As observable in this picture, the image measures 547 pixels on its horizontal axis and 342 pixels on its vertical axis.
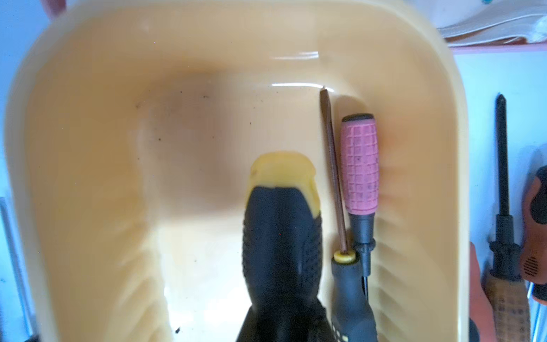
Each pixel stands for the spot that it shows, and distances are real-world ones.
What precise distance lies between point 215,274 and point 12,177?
0.103 metres

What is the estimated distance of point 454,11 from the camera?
151mm

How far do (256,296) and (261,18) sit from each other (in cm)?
9.2

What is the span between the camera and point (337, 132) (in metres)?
0.148

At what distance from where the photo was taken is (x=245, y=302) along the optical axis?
0.153m

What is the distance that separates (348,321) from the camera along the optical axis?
13.7 cm

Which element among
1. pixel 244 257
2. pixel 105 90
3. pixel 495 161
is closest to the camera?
pixel 244 257

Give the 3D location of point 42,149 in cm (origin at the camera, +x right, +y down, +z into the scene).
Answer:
(-7.9, -0.7, 8.4)

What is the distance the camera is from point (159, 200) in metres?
0.143

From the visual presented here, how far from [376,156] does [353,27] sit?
0.211 feet

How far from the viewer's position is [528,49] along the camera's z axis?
0.161m

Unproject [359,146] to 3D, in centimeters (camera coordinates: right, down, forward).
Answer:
(4.8, -1.3, 13.1)

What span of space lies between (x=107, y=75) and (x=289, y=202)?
0.283 ft

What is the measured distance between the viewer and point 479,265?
17.4cm

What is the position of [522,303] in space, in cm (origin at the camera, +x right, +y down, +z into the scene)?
(17.4, 8.7, 15.5)

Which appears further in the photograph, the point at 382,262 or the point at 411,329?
the point at 382,262

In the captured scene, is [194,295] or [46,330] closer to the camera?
[46,330]

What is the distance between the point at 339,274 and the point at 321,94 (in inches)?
4.05

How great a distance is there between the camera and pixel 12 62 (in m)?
0.132

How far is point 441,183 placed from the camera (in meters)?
0.099

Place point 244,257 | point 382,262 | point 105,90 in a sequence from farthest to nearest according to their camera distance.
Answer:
point 382,262 > point 105,90 > point 244,257

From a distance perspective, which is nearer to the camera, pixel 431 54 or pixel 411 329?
pixel 431 54

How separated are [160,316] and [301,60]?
167 millimetres
